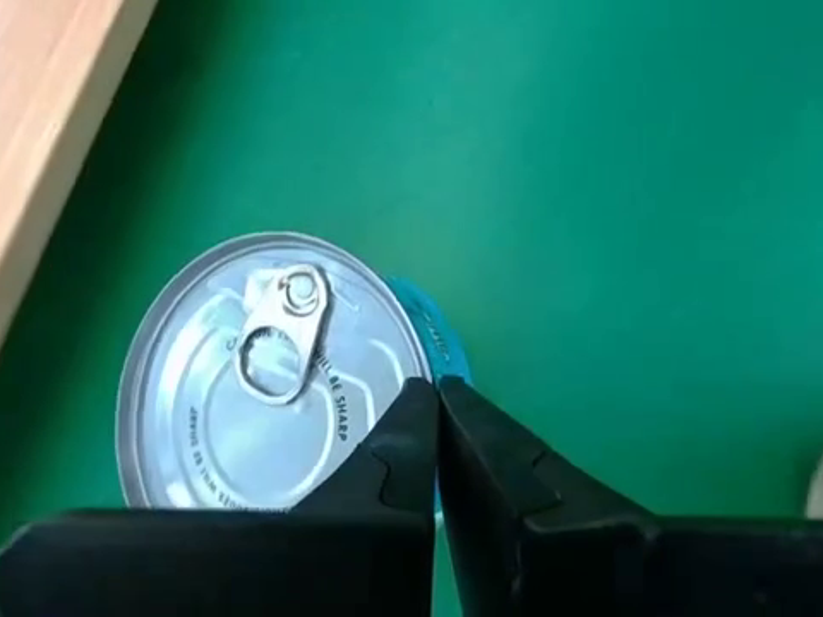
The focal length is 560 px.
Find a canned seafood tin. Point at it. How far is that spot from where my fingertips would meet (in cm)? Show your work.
Where the fingertips would meet: pixel (425, 411), depth ≈ 11.0 cm
Canned seafood tin: pixel (275, 353), depth ≈ 12.4 cm
Ahead = object depth − fingertip depth = 12.4 − 11.0 = 1.4 cm
Right of the fingertips ≈ -3.2 cm
Down from the fingertips ≈ -1.0 cm
Total distance = √(ahead² + right² + down²) = √(1.4² + (-3.2)² + (-1.0)²) = 3.6 cm
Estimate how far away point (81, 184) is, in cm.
19.0
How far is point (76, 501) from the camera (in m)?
0.167
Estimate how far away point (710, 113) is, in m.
0.174
